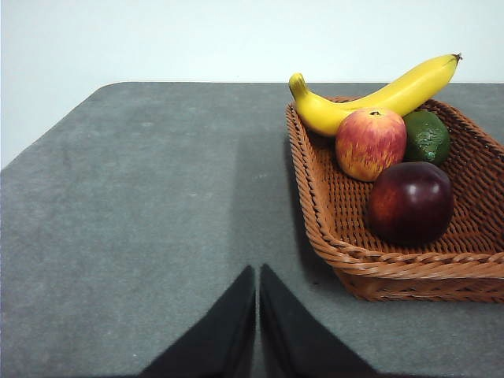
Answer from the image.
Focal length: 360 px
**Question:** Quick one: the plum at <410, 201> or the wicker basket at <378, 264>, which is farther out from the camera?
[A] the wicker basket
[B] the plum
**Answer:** B

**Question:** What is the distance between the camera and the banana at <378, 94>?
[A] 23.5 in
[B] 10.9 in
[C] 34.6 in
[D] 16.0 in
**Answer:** D

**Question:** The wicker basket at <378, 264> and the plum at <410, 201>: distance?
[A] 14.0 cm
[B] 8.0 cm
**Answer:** B

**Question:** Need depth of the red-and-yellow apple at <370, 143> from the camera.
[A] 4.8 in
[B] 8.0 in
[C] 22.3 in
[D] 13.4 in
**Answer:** D

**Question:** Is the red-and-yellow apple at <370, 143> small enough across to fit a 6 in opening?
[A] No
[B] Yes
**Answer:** B

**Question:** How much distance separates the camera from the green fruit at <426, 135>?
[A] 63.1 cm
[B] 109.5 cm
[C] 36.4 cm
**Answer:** C

